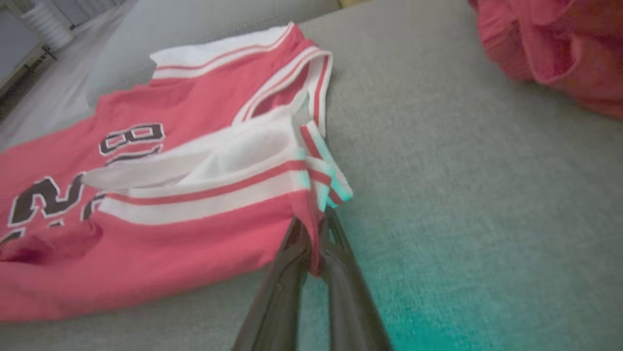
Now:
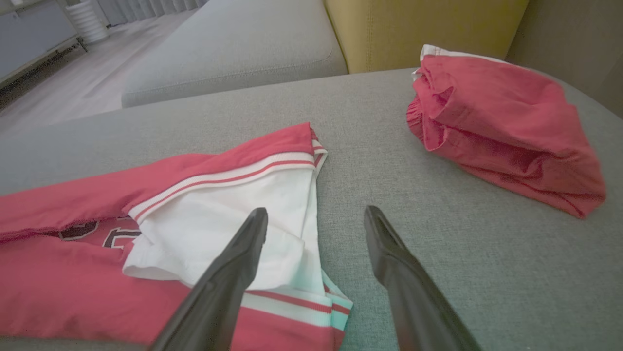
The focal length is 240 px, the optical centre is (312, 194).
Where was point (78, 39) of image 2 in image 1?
[43, 47]
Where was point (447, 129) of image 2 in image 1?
[577, 40]
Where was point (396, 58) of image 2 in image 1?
out of view
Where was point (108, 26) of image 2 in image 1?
[71, 27]
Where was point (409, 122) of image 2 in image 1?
[486, 42]
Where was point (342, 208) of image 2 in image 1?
[406, 206]
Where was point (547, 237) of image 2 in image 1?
out of view
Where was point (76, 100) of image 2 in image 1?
[57, 113]
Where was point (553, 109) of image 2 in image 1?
out of view
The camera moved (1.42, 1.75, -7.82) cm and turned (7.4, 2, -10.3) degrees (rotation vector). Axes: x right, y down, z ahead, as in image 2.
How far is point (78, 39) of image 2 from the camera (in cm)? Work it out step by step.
Match in image 1: (43, 47)
Lens distortion: too large to triangulate
Depth by eye ≈ 231.9 cm
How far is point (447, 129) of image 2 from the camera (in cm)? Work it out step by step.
Match in image 1: (577, 40)
Lens distortion: too large to triangulate
Depth by eye ≈ 18.2 cm
